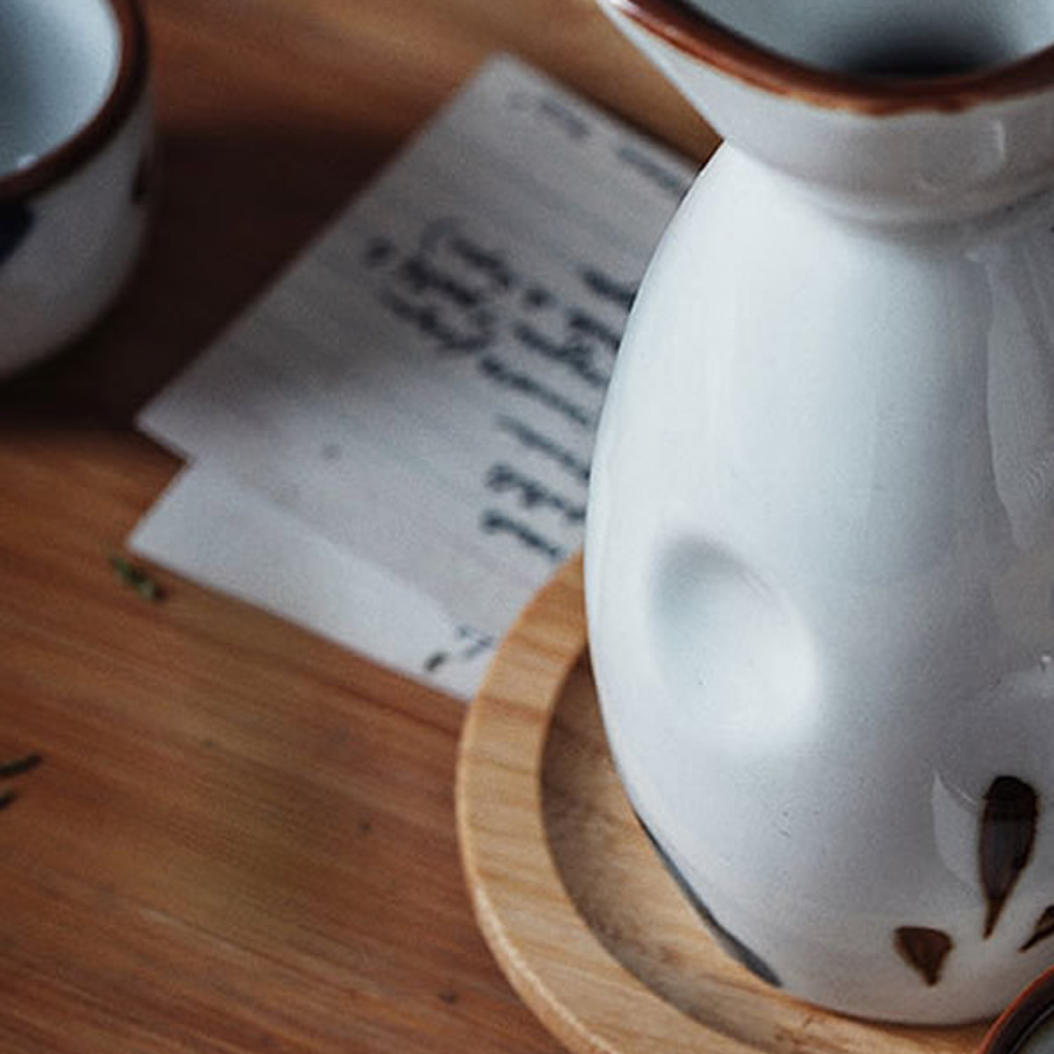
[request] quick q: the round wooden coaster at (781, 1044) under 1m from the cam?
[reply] Yes
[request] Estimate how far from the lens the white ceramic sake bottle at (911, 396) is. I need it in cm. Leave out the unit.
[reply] 36.8
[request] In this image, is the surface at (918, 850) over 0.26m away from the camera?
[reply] Yes
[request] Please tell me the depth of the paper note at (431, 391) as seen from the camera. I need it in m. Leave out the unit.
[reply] 0.508
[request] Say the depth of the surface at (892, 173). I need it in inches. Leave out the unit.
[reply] 13.7
